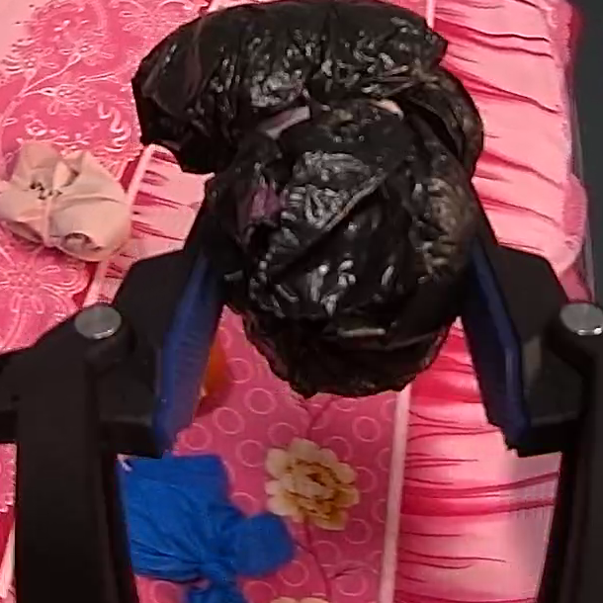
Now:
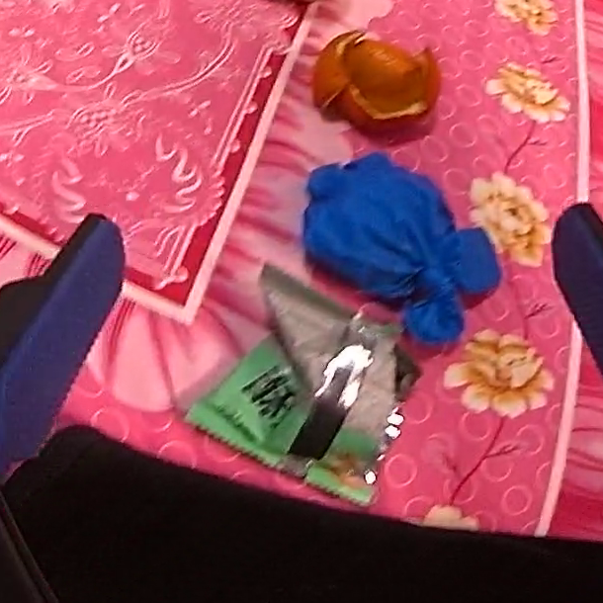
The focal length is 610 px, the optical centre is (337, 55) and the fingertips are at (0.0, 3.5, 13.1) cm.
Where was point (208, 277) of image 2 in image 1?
[13, 559]
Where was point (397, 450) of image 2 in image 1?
out of view
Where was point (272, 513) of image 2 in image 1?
out of view
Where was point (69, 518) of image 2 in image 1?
out of view
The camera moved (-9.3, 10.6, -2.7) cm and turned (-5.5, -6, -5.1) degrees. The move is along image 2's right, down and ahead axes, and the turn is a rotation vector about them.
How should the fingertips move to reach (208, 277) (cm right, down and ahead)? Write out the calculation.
Match in image 1: (13, 559)
Lens distortion: too large to triangulate
Estimated depth ≈ 23.9 cm
Right of the camera ≈ -5.4 cm
Down from the camera ≈ 9.3 cm
Offset = (right, down, depth) − fingertips = (-5.4, 9.3, 23.9) − (0.0, 3.5, 13.1) = (-5.4, 5.8, 10.8) cm
Between the fingers? no
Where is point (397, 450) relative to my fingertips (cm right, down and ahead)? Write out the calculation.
Match in image 1: out of view, so can't triangulate
Estimated depth ≈ 21.3 cm
Right of the camera ≈ 2.5 cm
Down from the camera ≈ 16.4 cm
Offset = (right, down, depth) − fingertips = (2.5, 16.4, 21.3) − (0.0, 3.5, 13.1) = (2.5, 12.9, 8.2) cm
Between the fingers? no
